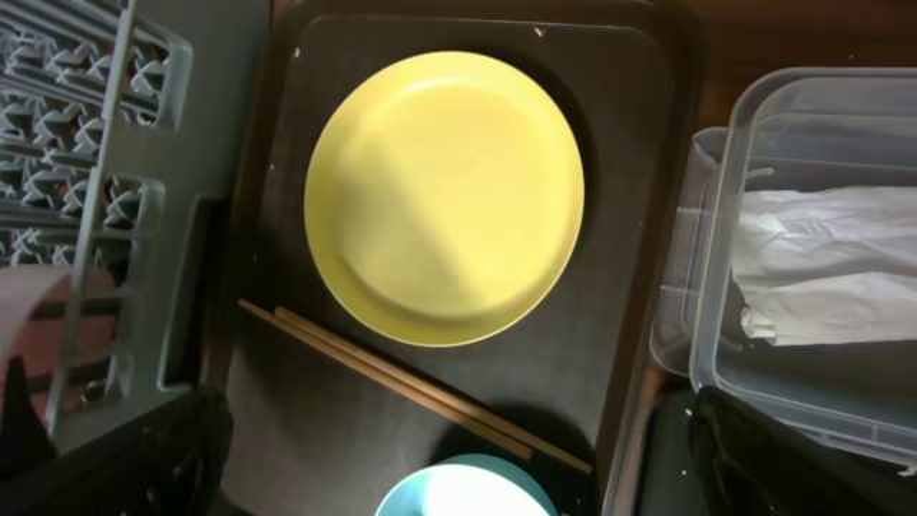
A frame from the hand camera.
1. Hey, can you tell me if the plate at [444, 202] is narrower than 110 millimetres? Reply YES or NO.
NO
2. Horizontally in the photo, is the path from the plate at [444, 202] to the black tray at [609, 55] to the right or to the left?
right
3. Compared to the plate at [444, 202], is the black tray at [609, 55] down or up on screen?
up
